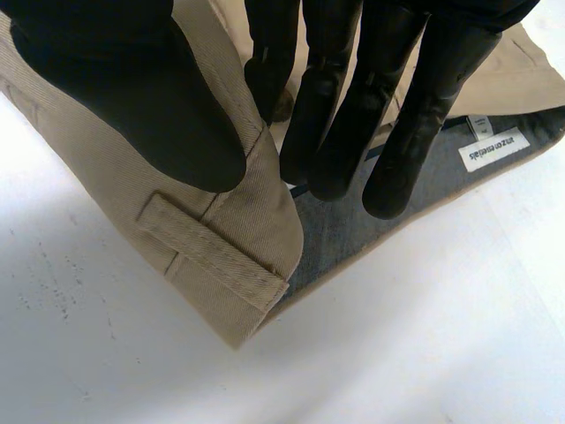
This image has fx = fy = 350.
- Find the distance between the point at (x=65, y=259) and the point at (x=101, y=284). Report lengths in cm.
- That's roughly 1.9 cm.
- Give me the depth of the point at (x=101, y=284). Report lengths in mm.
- Approximately 151 mm.
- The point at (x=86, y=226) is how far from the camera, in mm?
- It's roughly 154 mm from the lens.
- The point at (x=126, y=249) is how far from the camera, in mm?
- 157 mm from the camera.
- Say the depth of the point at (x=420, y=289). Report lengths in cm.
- Roughly 19.2 cm from the viewpoint.
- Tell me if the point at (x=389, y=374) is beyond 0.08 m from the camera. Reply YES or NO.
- YES.
